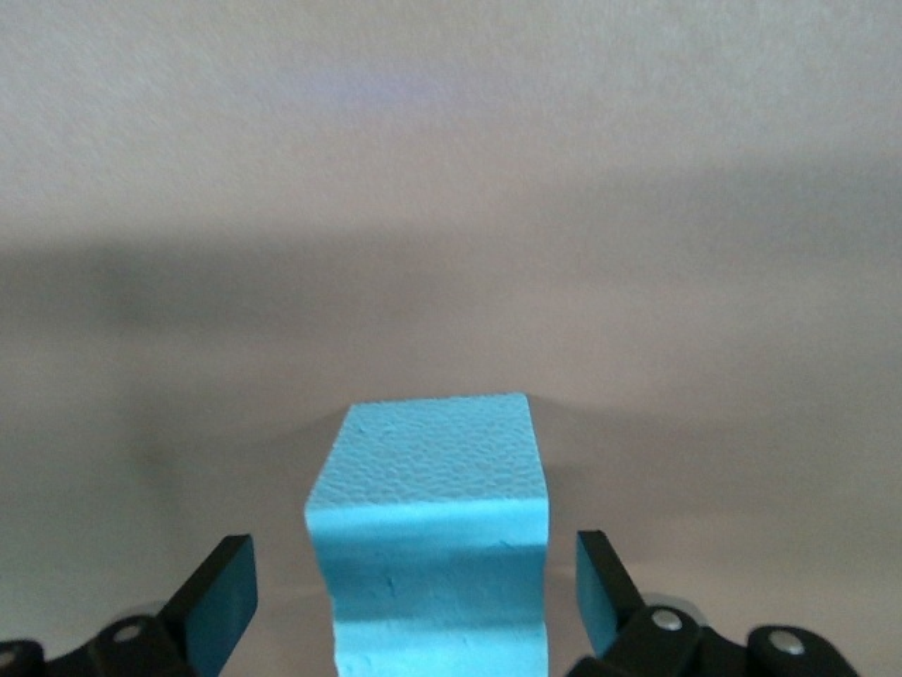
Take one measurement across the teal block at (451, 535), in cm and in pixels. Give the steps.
Real size ≈ 5.5 cm
Edge pixels: (309, 535), (547, 535)
Size in the image = 547 - 309 = 238 px
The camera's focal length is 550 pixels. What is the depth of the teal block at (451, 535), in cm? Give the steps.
Depth = focal length × real size / size in the image = 550 × 5.5 / 238 = 12.7 cm
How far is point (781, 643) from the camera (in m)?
0.095
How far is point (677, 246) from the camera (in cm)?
16.3
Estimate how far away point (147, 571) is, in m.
0.211
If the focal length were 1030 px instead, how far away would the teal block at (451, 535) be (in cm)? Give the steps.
Depth = focal length × real size / size in the image = 1030 × 5.5 / 238 = 23.8 cm
